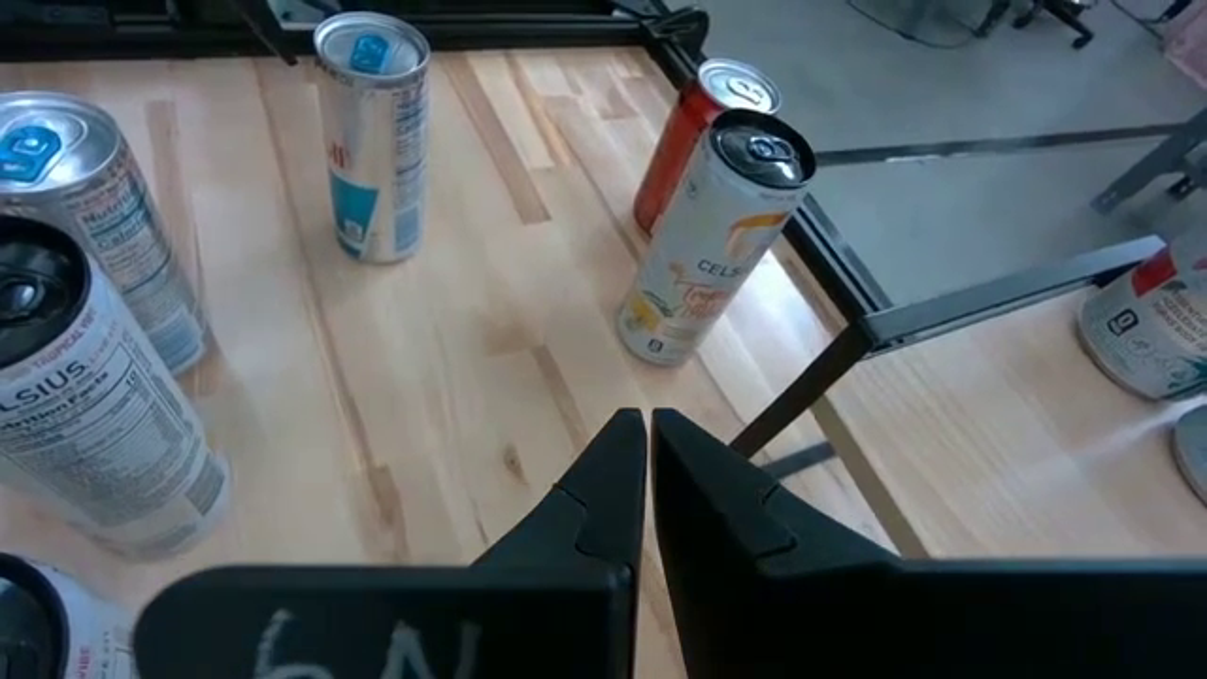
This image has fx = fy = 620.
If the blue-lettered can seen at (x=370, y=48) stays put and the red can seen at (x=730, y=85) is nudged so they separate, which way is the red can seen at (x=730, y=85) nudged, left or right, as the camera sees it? right
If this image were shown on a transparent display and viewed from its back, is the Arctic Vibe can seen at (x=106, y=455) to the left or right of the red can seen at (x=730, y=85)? right
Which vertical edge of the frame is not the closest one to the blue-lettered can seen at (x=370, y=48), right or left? right
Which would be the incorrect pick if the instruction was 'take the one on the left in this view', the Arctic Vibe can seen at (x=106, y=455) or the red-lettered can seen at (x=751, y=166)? the red-lettered can
